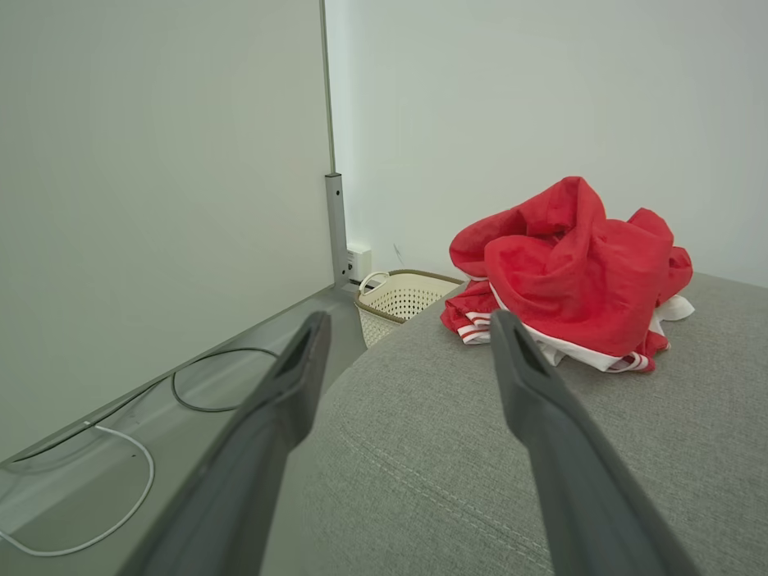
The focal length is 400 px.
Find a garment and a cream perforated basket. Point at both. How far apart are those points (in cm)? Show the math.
Garment: at (586, 272), depth ≈ 27.4 cm
Cream perforated basket: at (410, 281), depth ≈ 98.2 cm
Difference across the image ≈ 10.6 cm
Depth difference = 98.2 − 27.4 = 70.8 cm
Distance = √(difference across the image² + depth difference²) = √(10.6² + 70.8²) = 71.6 cm
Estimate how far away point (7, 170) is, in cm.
49.6
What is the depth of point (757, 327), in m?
0.332
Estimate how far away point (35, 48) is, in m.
0.488
